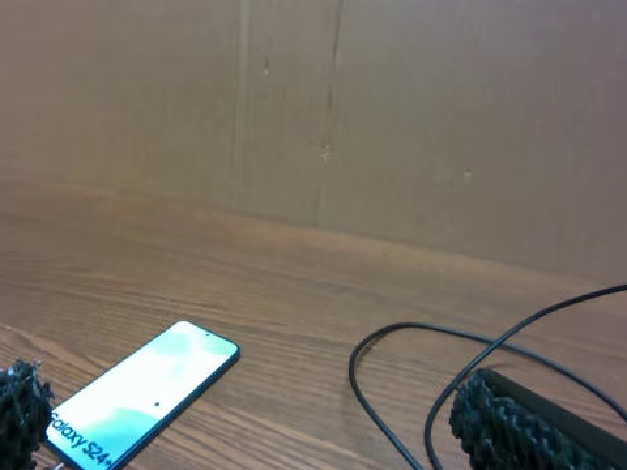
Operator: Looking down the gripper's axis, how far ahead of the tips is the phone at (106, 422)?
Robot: 146 mm
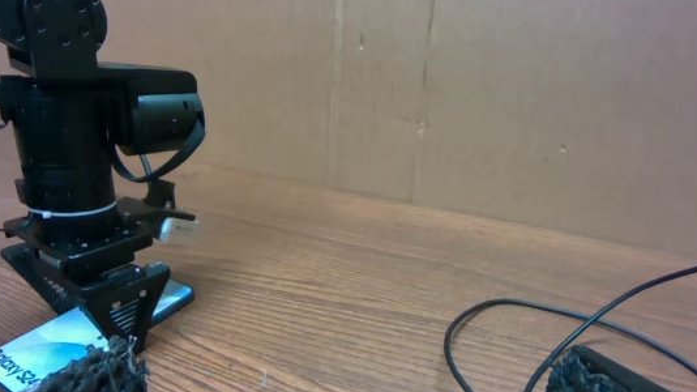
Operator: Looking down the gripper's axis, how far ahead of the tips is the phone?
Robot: 172 mm
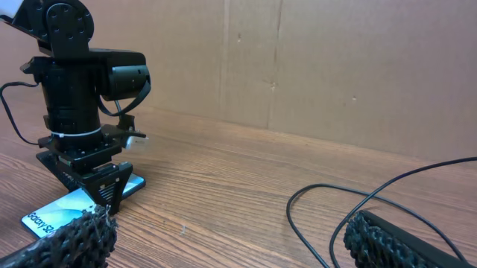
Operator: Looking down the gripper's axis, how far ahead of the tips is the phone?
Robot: 179 mm
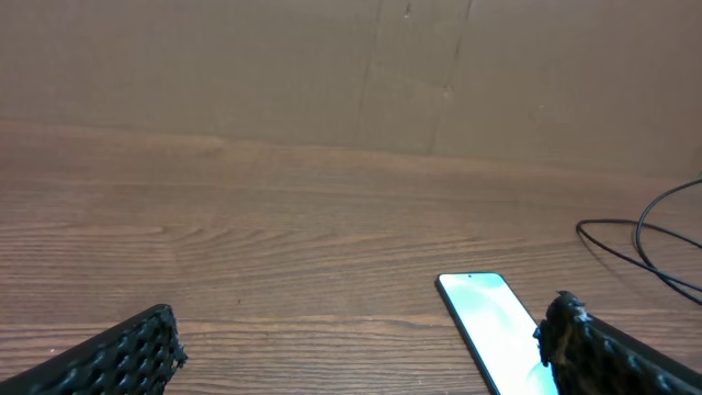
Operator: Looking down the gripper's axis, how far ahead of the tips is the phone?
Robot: 167 mm
